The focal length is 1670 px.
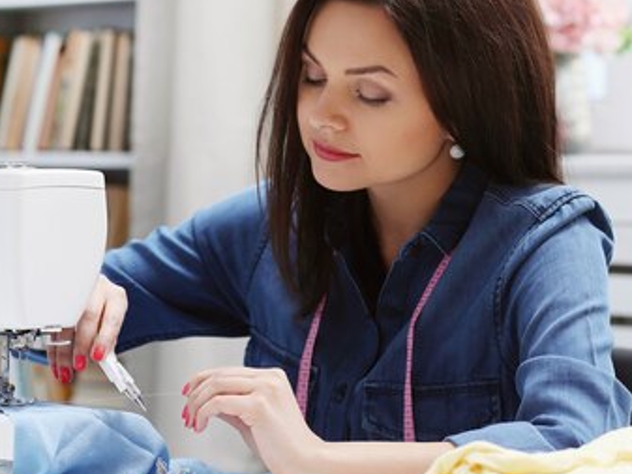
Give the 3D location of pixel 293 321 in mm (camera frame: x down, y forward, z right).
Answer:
(98, 1939, -26)

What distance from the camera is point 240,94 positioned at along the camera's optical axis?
349 centimetres

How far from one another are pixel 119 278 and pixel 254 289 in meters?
0.18

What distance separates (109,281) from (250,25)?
5.04 feet

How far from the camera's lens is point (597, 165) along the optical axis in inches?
122

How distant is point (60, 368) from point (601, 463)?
2.27ft

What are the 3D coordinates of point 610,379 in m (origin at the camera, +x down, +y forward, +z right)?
(0.13, 1.60, 0.28)

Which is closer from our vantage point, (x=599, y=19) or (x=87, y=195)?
(x=87, y=195)

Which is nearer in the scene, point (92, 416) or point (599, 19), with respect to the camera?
point (92, 416)

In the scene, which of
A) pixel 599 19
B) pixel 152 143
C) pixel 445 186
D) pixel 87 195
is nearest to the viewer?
pixel 87 195

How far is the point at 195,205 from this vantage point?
11.5 feet

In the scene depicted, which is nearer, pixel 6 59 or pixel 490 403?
pixel 490 403

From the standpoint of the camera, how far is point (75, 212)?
1.56 metres

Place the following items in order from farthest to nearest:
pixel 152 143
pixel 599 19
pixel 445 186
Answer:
pixel 152 143, pixel 599 19, pixel 445 186

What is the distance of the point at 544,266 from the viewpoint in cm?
169

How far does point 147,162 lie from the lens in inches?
146

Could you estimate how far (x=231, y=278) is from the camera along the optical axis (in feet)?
6.86

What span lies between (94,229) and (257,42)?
1.95 m

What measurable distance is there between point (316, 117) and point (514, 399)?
0.36 metres

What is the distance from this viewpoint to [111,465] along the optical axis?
160 centimetres

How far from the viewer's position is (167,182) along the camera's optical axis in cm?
365

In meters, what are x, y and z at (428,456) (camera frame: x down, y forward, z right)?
(0.19, 1.48, 0.10)

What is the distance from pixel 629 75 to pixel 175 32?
3.25 feet
